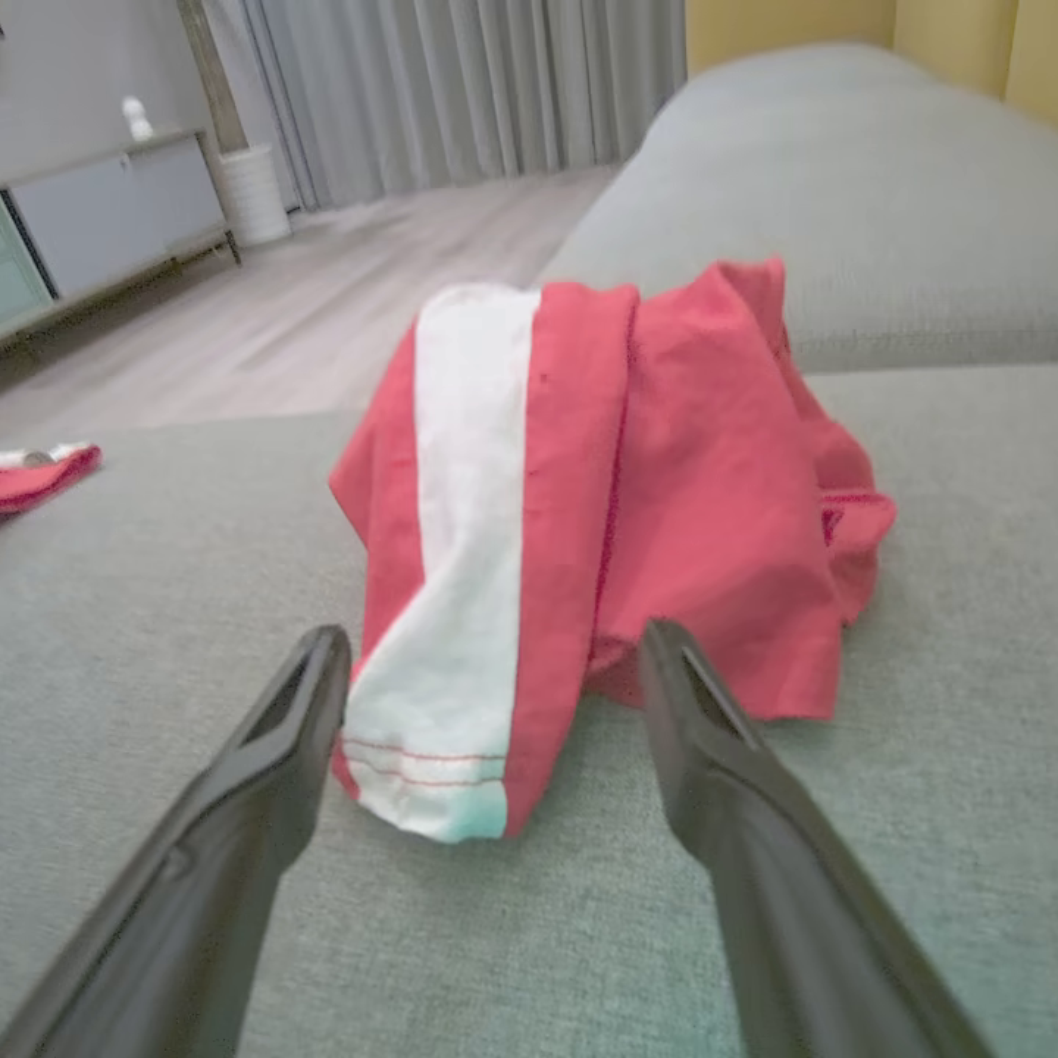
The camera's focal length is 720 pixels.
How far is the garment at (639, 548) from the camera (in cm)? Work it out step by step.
Real span ~ 13.3 cm
Opposite edges: (368, 571), (887, 528)
Span in pixels = sqrt((887 - 368)**2 + (571 - 528)**2) = 521 px
Depth = focal length * real span / span in pixels = 720 * 13.3 / 521 = 18.4 cm
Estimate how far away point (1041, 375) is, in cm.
30.0
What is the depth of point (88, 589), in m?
0.28
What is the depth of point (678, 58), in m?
2.94
